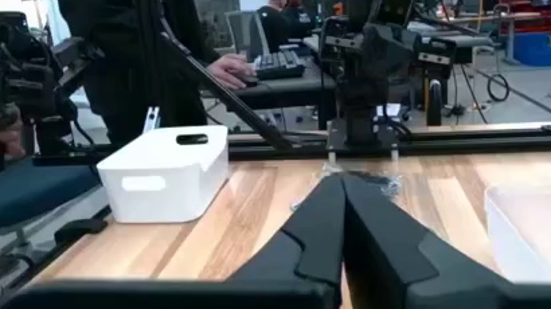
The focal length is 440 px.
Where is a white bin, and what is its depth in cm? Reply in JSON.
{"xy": [163, 176], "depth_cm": 55.4}
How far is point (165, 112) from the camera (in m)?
0.80
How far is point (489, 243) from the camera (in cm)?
46.9
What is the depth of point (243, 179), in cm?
70.9
